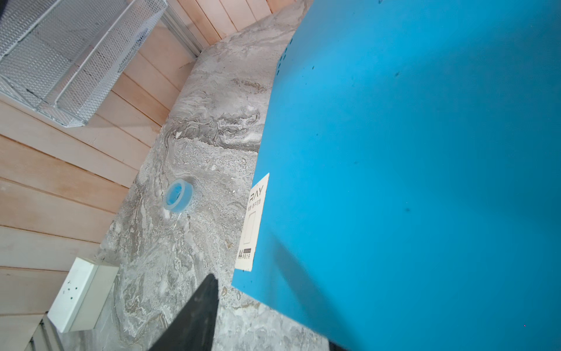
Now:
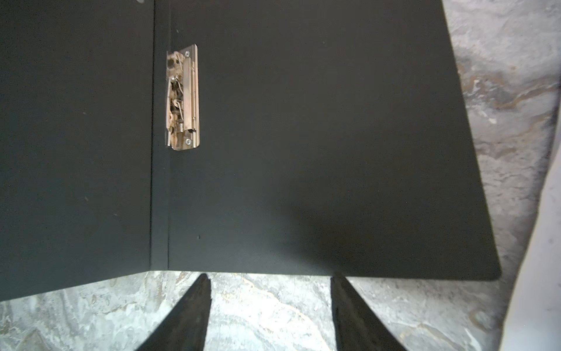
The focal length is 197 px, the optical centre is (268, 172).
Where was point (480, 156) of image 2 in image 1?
out of view
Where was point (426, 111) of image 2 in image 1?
out of view
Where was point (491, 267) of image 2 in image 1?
out of view
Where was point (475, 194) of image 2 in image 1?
out of view
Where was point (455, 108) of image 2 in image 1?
out of view
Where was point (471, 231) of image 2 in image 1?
out of view
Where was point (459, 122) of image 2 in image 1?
out of view
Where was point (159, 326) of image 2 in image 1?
on the gripper
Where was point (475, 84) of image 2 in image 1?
out of view
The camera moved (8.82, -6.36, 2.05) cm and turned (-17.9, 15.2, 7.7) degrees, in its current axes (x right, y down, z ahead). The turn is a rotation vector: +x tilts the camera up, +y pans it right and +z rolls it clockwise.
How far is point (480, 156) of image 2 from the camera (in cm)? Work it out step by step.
Same point in image 1: out of view, so can't triangulate
Depth ≈ 12.0 cm
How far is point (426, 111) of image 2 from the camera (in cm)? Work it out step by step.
Same point in image 1: out of view, so can't triangulate
Depth ≈ 13.1 cm
